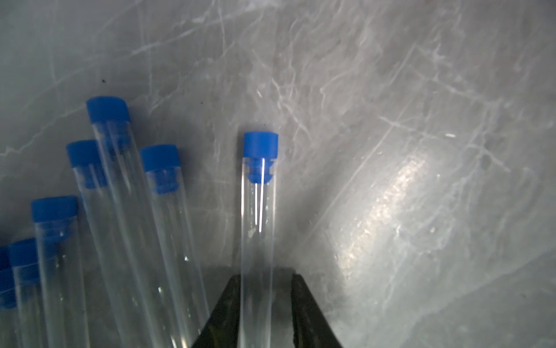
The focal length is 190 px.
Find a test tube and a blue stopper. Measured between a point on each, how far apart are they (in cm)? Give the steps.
Test tube: pixel (259, 141), depth ≈ 8.4 cm
Blue stopper: pixel (84, 155), depth ≈ 9.4 cm
Offset across the image ≈ 8.6 cm
Depth offset = 9.4 − 8.4 = 1.0 cm
Distance = √(offset across the image² + depth offset²) = √(8.6² + 1.0²) = 8.7 cm
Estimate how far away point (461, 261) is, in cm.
8.5
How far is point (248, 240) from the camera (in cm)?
9.4
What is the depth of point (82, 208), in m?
0.10
